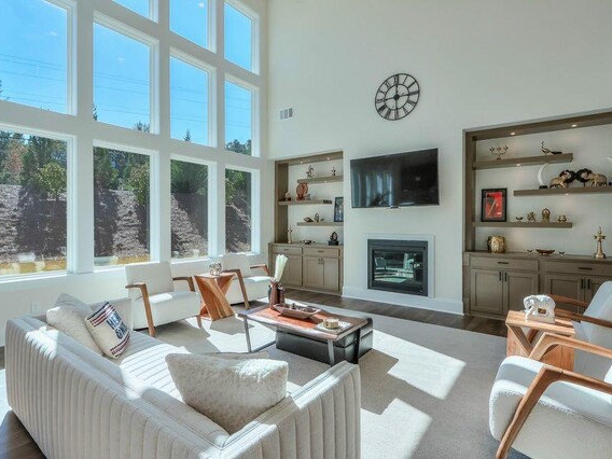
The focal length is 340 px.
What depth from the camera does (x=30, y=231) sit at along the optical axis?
4.04 metres

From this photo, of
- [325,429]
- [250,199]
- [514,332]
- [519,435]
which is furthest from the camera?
[250,199]

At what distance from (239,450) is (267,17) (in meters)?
8.19

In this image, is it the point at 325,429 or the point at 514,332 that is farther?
the point at 514,332

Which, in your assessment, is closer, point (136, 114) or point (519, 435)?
point (519, 435)

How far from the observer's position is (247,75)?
680cm

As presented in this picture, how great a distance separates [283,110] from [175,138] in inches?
96.8

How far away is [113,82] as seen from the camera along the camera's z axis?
189 inches

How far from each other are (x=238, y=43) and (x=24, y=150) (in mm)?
4448

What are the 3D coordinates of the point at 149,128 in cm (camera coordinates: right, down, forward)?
(-246, -158, 525)

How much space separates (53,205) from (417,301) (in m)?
5.37

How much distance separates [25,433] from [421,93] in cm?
603

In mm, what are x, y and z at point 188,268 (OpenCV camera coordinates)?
(-1955, 651, 5542)

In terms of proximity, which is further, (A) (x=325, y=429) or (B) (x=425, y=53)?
(B) (x=425, y=53)

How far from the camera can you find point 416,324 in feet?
14.9

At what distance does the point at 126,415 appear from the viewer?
47.2 inches

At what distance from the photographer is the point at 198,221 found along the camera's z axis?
601 centimetres

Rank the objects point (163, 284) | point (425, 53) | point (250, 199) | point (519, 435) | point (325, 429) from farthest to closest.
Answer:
point (250, 199)
point (425, 53)
point (163, 284)
point (519, 435)
point (325, 429)

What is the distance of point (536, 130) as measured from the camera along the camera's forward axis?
15.9 ft

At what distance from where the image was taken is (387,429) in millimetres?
2245

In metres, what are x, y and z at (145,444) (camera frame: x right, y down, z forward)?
(-0.53, 0.71, 1.11)

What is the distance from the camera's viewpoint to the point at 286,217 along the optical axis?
7.55 m

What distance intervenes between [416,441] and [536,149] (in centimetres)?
457
